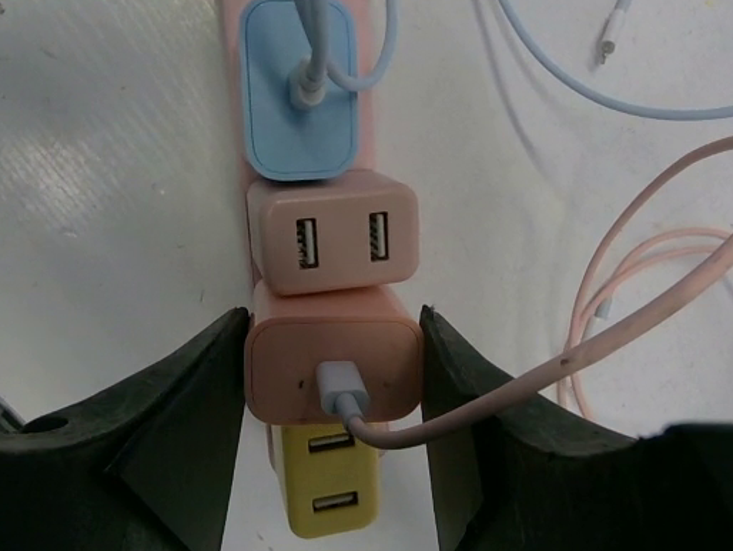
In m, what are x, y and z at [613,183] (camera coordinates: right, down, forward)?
(0.105, -0.039, 0.237)

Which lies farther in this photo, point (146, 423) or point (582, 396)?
point (582, 396)

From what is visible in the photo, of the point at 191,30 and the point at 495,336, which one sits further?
the point at 495,336

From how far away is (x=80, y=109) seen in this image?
179mm

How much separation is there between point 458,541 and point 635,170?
19.8cm

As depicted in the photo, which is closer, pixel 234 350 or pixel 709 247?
pixel 234 350

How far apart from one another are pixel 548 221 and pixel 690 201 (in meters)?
0.071

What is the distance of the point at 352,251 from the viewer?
0.138 metres

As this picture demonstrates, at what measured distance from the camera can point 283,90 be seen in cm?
12.8

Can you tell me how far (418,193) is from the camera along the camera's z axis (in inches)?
8.49

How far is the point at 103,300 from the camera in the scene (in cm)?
19.5

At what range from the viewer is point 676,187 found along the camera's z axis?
0.806ft

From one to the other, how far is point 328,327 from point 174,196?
0.095 meters

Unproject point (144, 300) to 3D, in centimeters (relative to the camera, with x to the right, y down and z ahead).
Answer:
(-7.9, 0.9, 19.8)

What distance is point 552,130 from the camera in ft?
0.735

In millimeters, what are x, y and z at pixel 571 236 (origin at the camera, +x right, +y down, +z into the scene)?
(86, -17, 237)

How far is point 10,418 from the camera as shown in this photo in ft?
0.647

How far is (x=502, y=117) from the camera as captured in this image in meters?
0.217

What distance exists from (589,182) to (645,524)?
0.216 m

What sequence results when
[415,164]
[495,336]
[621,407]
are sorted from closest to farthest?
1. [415,164]
2. [495,336]
3. [621,407]

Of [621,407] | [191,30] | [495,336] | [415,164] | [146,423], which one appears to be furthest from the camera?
[621,407]

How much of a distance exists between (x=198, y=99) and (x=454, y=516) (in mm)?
155

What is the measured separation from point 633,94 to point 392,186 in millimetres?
149
